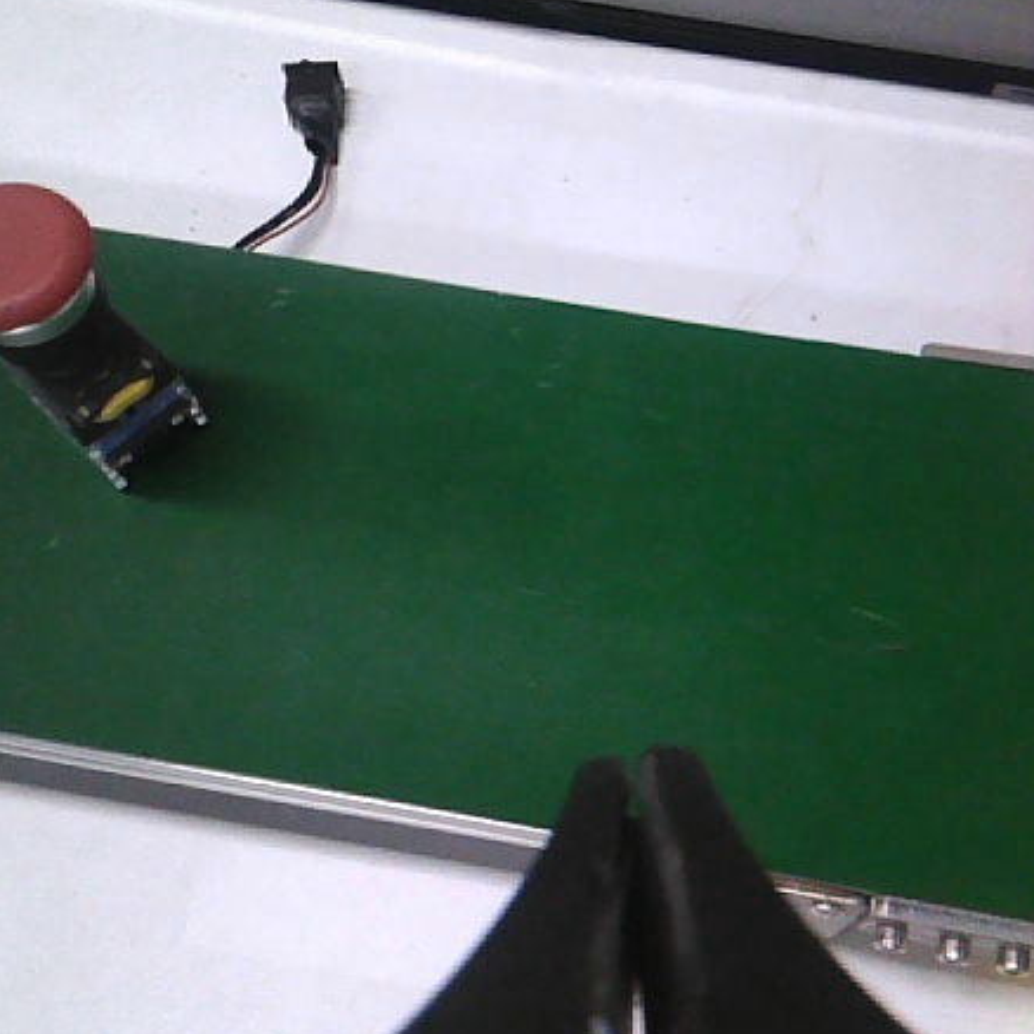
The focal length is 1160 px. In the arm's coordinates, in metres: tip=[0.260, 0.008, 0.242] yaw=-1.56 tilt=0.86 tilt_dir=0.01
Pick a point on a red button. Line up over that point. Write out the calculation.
Red button: pixel (3, 256)
Going straight down, the gripper lands at: (663, 1023)
Offset right in the image ~ -0.133 m
Offset up in the image ~ 0.142 m
Image right, in the arm's axes = (cos(yaw), sin(yaw)) = (cos(-1.56), sin(-1.56)) = (0.011, -1.000)
Image up, in the arm's axes = (-sin(yaw), cos(yaw)) = (1.000, 0.011)
Move = offset right * image right + offset up * image up = -0.133 * (0.011, -1.000) + 0.142 * (1.000, 0.011) = (0.141, 0.135) m
Goal = tip + move = (0.260, 0.008) + (0.141, 0.135) = (0.401, 0.143) m
Distance to move = sqrt(0.141**2 + 0.135**2) = 0.195 m
Lined up to begin with (within 0.02 m)? 0.195 >= 0.02, so no
